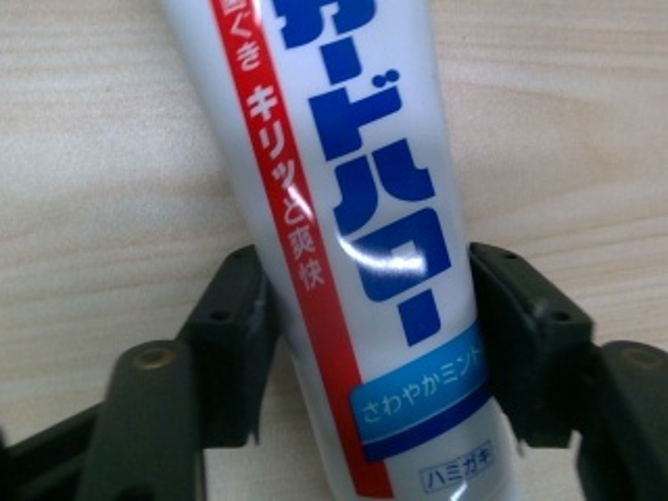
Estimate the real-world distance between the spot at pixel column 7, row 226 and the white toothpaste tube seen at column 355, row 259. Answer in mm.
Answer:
I get 80 millimetres.
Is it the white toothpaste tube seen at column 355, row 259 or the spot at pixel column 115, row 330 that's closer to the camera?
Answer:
It looks like the white toothpaste tube seen at column 355, row 259 is nearer.
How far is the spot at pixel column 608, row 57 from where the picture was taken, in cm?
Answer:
Depth: 12.0 centimetres.
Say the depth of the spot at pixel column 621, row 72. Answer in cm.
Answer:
The spot at pixel column 621, row 72 sits about 12.2 centimetres away.
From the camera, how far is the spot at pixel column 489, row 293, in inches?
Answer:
Looks like 3.3 inches.
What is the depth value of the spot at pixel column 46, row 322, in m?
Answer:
0.102 metres or so.
